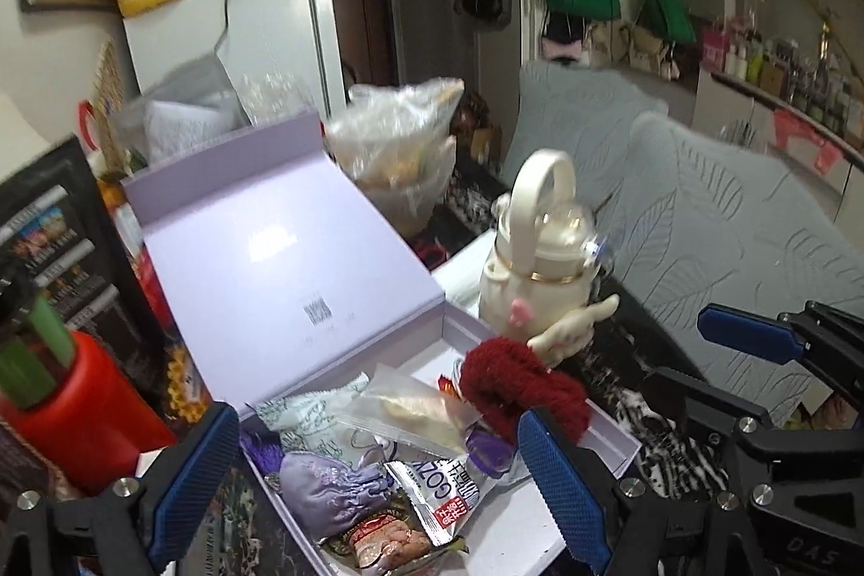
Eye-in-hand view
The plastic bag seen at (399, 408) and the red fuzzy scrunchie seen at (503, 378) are 3.0 in apart.
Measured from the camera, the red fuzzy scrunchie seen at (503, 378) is 9.9 in away.
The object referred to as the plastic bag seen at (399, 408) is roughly 3.1 in long.
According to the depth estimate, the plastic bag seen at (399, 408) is 10.3 in from the camera.
